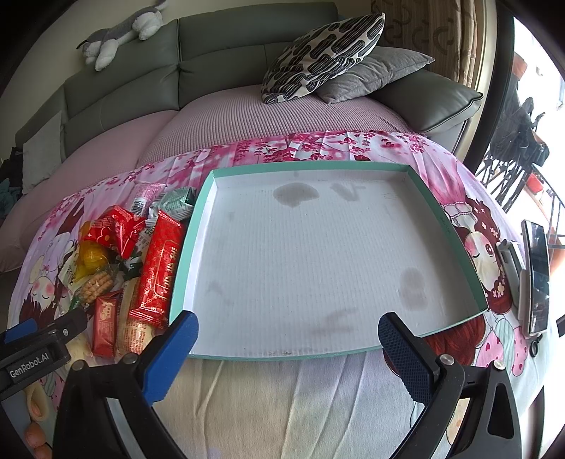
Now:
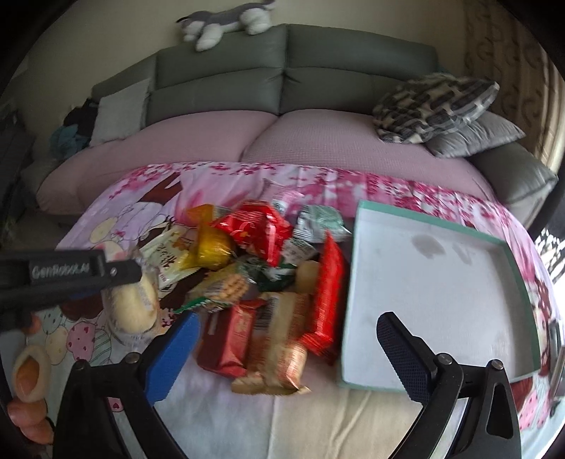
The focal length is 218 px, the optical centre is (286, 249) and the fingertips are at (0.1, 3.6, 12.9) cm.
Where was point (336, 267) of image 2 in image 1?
[165, 243]
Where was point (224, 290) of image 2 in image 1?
[88, 289]
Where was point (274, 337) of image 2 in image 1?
[121, 318]
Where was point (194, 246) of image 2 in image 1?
[82, 260]
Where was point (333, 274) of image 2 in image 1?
[159, 252]
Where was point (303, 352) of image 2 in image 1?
[145, 327]
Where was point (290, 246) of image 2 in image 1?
[143, 236]
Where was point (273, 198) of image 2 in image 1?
[135, 197]
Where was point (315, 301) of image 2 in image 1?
[142, 280]
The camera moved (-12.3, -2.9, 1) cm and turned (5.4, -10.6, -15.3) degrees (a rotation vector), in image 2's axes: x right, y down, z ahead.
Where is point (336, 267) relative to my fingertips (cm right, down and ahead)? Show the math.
Match in image 1: (165, 243)
Lens distortion: too large to triangulate
Estimated depth ≈ 20.1 cm
Right of the camera = (x - centre x) × depth / focal length = (336 - 286) × 20.1 / 218 = 4.6 cm
Down from the camera = (y - centre y) × depth / focal length = (267 - 249) × 20.1 / 218 = 1.7 cm
From the fingertips = (right, down, depth) - fingertips = (4.6, 1.7, 20.1) - (0.1, 3.6, 12.9) = (4.5, -1.9, 7.2) cm
Would closing now pinch that exact spot? no
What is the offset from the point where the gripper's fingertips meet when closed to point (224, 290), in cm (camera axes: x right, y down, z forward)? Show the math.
Match in image 1: (88, 289)
Lens distortion: too large to triangulate
Estimated depth ≈ 16.5 cm
Right of the camera ≈ -4.9 cm
Down from the camera ≈ 3.3 cm
From the fingertips = (right, down, depth) - fingertips = (-4.9, 3.3, 16.5) - (0.1, 3.6, 12.9) = (-5.0, -0.3, 3.6) cm
Would closing now pinch that exact spot? no
